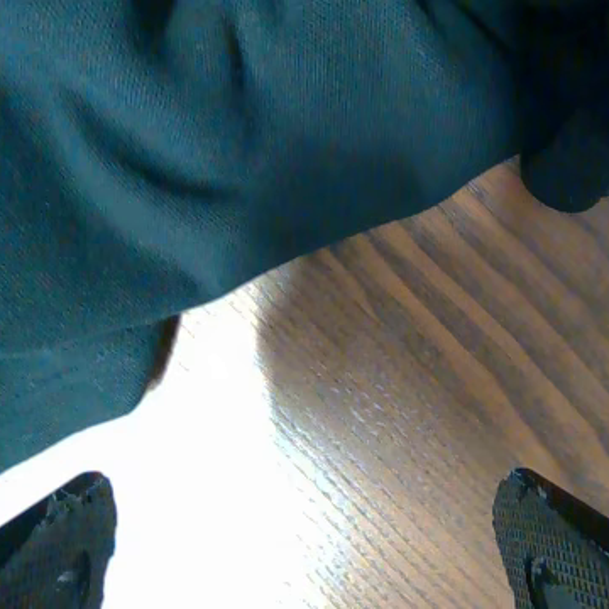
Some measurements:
Query: The dark garment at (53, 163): left or right of the hand?
Result: Left
Query: What up/down adjustment of the end effector, in its own frame, centers it on the dark garment, in cm?
Result: 4.6 cm up
Query: How far ahead of the fingertips is the dark garment, measured along the gripper's pointing direction, in cm?
Result: 5.6 cm
